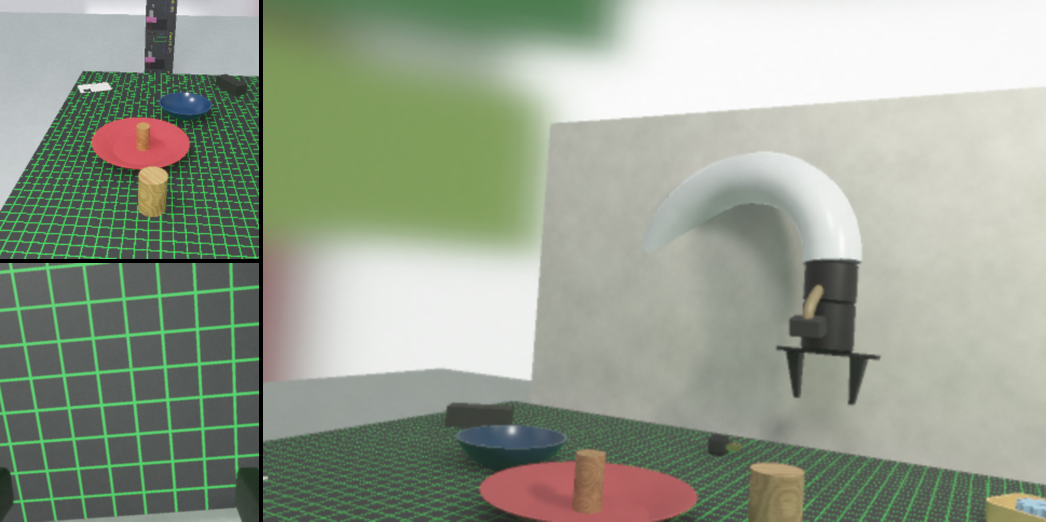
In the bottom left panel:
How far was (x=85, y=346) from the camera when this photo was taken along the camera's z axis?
0.159 metres

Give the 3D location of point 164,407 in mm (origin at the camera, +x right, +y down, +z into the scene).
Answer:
(19, 8, 163)

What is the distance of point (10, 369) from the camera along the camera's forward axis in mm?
165

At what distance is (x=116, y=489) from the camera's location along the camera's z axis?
0.176 m

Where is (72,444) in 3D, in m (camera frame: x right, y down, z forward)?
(-0.031, 0.029, 0.172)

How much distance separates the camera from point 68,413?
0.168m

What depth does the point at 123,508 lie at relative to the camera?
7.01 inches

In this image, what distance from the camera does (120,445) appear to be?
0.169 metres

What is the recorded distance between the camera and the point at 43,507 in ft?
0.596

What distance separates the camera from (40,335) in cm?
16.0

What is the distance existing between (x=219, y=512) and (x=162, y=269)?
222mm

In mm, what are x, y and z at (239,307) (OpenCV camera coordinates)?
(54, -42, 148)

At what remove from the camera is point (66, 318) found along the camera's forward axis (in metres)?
0.157
